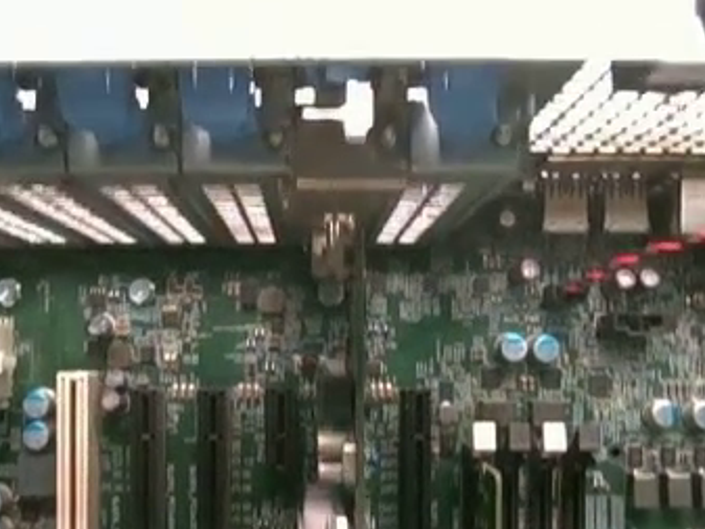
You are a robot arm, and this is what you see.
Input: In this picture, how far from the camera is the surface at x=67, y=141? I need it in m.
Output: Its depth is about 0.147 m.
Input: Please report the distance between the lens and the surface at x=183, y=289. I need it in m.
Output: Somewhere near 0.254 m.
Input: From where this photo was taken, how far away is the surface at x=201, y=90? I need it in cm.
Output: That's 13.7 cm.
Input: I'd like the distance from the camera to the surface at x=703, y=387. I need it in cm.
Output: The surface at x=703, y=387 sits about 25.8 cm away.
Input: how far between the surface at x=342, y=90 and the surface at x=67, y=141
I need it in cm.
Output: Around 5.0 cm, point to point.
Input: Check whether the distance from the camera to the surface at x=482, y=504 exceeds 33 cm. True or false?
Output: false
